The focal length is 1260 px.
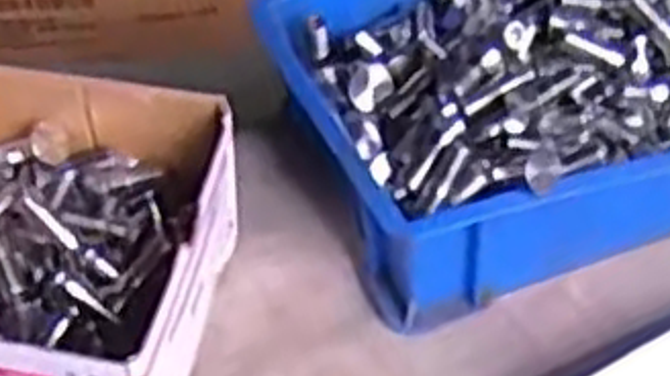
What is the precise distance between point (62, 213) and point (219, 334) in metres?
0.09

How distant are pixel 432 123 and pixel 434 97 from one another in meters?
0.02

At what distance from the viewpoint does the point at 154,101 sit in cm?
55.5

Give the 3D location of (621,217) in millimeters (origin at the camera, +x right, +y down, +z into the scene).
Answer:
(129, 13, 556)

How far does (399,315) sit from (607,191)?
0.11 metres

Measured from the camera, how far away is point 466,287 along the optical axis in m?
0.55

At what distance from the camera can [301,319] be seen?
565mm

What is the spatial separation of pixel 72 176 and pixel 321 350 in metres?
0.13

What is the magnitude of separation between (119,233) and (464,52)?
0.574 feet

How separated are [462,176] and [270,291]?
112 mm

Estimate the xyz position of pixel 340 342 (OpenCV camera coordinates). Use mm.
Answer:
(2, 68, 554)

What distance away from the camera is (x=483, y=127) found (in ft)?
1.76

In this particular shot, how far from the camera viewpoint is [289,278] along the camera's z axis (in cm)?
57.8

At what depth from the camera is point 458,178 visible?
0.52 meters

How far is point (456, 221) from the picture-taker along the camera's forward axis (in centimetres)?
50.9

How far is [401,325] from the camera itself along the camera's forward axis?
1.821 ft

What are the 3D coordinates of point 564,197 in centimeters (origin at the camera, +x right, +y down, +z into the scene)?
(9.6, 0.4, 52.0)

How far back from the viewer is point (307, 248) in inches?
23.28
